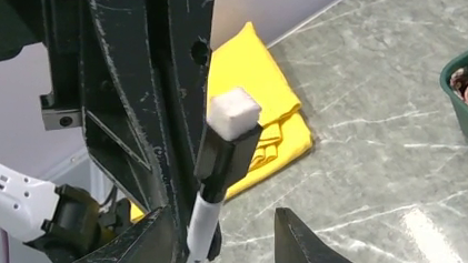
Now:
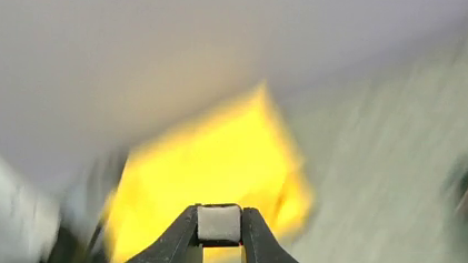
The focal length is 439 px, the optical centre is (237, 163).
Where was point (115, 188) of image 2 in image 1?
hidden
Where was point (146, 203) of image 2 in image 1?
hidden
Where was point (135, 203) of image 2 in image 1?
hidden
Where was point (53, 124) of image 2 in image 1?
hidden
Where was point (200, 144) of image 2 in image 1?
hidden
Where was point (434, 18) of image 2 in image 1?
out of view
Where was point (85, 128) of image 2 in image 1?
hidden
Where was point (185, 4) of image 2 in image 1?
out of view
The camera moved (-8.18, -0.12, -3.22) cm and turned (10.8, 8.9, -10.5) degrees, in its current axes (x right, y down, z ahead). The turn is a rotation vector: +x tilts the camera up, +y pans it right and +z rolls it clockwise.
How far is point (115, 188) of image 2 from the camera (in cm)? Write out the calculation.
In image 1: hidden, so can't triangulate
Estimated depth ≈ 78.2 cm
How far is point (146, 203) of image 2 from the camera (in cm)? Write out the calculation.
In image 1: hidden, so can't triangulate
Estimated depth ≈ 67.9 cm
